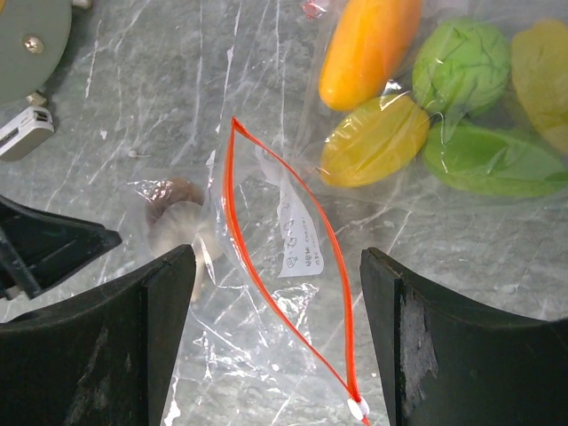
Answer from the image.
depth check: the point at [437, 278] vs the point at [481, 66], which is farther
the point at [437, 278]

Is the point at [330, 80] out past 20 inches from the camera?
no

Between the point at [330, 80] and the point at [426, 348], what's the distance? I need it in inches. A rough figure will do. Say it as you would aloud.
nine inches

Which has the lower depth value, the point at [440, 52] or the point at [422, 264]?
the point at [440, 52]

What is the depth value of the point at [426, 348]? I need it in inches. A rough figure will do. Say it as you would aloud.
three inches

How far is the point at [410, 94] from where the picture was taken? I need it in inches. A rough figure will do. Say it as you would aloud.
ten inches

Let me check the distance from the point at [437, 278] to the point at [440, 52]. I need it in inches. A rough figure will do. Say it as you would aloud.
seven inches

